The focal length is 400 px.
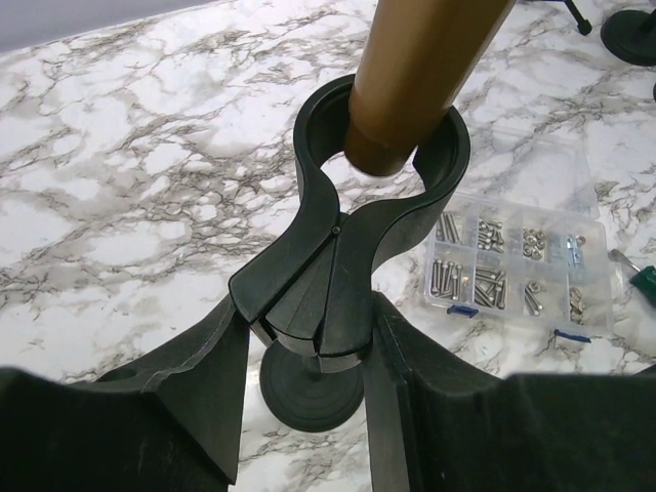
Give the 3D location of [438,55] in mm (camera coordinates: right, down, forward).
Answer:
(29, -53, 108)

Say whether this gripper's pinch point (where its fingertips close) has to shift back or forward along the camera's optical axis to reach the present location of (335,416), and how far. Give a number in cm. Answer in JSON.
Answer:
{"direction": "forward", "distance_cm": 24.3}

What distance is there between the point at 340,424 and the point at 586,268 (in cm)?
34.2

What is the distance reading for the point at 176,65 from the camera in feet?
1.851

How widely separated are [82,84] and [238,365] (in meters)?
0.585

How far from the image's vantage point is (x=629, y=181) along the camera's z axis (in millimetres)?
535

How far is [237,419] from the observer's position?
0.120m

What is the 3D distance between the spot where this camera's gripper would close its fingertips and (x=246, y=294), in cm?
3.9

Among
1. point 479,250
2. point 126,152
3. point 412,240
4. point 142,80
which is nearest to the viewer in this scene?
point 412,240

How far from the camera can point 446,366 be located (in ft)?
0.259

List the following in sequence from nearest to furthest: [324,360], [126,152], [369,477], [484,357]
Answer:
[324,360], [369,477], [484,357], [126,152]

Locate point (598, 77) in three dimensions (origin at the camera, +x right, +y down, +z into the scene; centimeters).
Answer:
(40.8, -26.5, 60.6)

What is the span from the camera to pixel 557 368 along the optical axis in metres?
0.434

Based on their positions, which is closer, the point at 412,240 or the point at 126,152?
the point at 412,240

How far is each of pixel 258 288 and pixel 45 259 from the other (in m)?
0.444

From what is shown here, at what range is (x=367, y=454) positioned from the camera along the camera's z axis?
0.389 metres

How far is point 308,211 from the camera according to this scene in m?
0.124

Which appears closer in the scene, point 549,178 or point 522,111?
point 549,178

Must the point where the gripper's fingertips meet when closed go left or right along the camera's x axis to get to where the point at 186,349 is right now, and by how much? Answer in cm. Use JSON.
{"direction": "left", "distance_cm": 2.6}

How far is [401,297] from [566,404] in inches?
16.77

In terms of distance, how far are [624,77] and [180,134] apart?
2.173 feet

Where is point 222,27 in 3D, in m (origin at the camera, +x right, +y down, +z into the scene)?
(-0.162, -0.337, 0.599)

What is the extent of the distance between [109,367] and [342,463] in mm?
253

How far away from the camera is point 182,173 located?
0.496 metres

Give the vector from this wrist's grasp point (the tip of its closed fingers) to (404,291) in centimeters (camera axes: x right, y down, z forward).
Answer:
(9.0, 2.7, 30.6)

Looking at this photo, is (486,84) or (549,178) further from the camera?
(486,84)

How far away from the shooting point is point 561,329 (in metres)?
0.442
